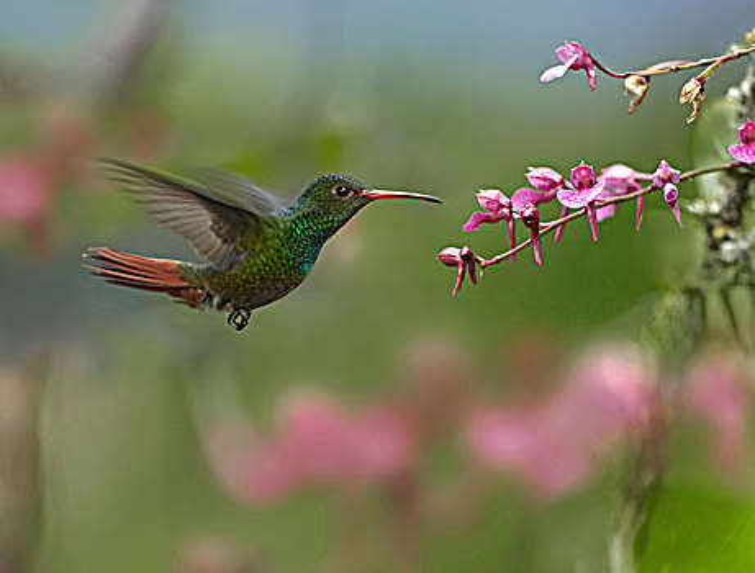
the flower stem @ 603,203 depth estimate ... 31.2 centimeters.
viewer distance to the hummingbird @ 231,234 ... 37.7 centimeters.
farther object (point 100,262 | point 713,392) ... Point 713,392.
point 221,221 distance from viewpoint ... 37.6 centimeters.
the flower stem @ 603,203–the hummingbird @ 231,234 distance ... 11.9 centimeters.
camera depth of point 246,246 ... 37.1 centimeters.
